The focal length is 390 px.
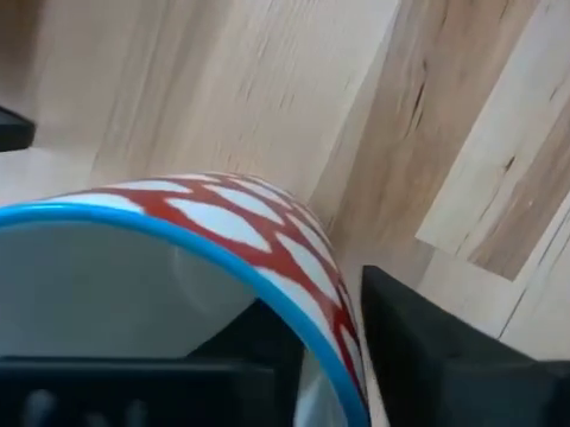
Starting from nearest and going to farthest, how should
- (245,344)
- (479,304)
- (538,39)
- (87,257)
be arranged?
(245,344) → (87,257) → (538,39) → (479,304)

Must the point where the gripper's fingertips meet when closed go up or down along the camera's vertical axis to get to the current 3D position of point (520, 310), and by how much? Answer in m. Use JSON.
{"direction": "down", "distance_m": 0.019}

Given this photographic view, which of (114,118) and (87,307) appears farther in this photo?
(114,118)

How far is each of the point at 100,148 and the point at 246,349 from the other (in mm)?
128

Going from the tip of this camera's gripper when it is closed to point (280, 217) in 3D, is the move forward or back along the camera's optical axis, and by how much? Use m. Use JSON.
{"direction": "back", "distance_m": 0.020}

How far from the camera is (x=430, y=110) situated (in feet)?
0.456

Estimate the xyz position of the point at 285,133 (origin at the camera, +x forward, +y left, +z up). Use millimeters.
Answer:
(148, 0, 31)

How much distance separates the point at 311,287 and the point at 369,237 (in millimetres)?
90

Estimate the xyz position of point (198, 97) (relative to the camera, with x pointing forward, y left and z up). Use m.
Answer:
(0.149, 0.033, 0.044)

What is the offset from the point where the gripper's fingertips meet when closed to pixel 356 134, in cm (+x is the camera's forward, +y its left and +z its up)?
(3.6, -1.2, 5.0)

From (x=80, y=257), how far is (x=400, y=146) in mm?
111

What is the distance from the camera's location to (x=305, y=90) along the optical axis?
143 millimetres

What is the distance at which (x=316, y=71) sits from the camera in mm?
141

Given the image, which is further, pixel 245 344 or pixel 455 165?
pixel 455 165

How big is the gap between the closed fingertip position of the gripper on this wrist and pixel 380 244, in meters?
0.050

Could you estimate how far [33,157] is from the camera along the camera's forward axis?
0.163 m

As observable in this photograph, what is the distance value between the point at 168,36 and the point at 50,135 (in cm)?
6.4

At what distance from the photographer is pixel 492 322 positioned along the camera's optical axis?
0.501ft

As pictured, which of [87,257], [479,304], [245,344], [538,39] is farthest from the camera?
[479,304]

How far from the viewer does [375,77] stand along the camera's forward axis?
0.139m

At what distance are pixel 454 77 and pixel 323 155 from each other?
0.179 feet

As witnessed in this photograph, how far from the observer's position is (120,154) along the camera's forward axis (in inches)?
6.23

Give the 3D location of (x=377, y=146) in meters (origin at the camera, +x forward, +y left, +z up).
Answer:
(0.144, -0.035, 0.025)

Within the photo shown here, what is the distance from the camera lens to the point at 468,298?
152mm

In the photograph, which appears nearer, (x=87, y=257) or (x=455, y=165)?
(x=87, y=257)

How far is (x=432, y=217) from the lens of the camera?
14.7 centimetres

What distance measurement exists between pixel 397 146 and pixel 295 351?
0.333 feet
